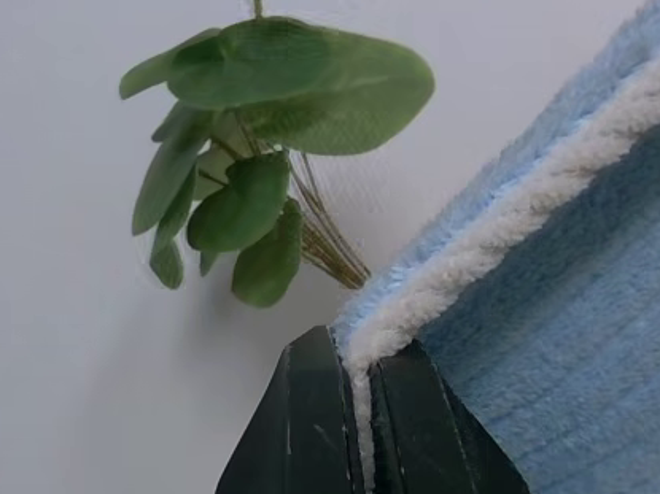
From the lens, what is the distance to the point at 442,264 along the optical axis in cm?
8.0

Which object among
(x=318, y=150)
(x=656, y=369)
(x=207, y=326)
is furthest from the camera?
(x=207, y=326)

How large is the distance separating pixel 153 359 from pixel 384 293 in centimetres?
41.4

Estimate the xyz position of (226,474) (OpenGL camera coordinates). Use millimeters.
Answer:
(-11, -25, -66)

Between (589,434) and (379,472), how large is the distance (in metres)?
0.04

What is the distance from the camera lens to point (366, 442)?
7.5 cm

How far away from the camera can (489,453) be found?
0.226 feet

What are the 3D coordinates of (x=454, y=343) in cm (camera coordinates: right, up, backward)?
(1.9, -1.5, -9.7)

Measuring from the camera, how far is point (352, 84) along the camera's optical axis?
29.9 centimetres

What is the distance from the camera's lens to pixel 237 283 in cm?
31.1

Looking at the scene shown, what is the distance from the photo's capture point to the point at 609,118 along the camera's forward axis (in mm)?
78

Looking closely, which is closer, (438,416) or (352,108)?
(438,416)

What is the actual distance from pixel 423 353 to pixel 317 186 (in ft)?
1.26

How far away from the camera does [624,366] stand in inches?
3.78

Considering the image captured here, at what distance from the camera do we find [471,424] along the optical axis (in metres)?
0.07

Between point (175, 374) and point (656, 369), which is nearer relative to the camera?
point (656, 369)

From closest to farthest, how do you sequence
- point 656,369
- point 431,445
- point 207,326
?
point 431,445 → point 656,369 → point 207,326

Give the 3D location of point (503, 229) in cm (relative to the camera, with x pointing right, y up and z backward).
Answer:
(2.1, 0.2, -7.9)

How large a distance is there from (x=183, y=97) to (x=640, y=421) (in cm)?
22.9

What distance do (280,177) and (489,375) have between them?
8.07 inches

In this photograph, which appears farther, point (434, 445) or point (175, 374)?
point (175, 374)

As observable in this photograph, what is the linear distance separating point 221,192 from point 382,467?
23.9 cm

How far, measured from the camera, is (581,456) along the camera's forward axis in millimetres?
98
